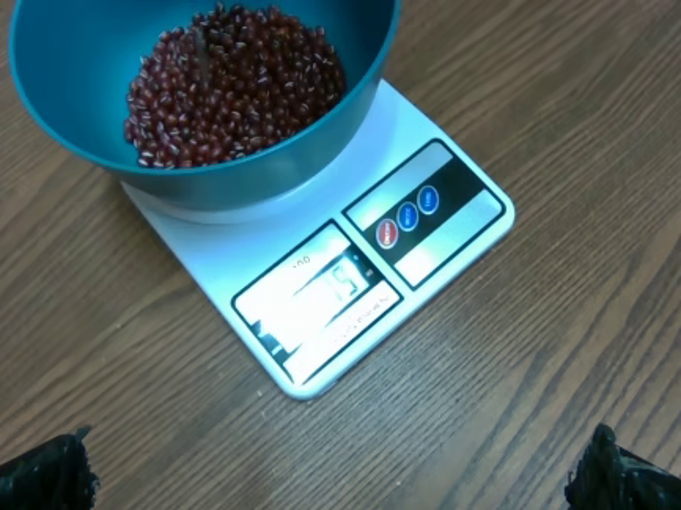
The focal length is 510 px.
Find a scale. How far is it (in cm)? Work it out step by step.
Location: (316, 266)
Endpoints: (211, 299), (428, 118)
Span in the image = sqrt((428 - 211)^2 + (299 - 118)^2) = 283 px
True span ≈ 15.1 cm
Depth = focal length * true span / span in the image = 510 * 15.1 / 283 = 27.2 cm
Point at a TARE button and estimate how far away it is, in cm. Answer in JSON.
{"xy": [428, 199], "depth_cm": 26.6}
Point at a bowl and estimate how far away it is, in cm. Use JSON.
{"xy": [79, 44], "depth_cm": 24.9}
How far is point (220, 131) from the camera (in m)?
0.251
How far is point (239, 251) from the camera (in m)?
0.261
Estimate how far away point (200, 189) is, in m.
0.200
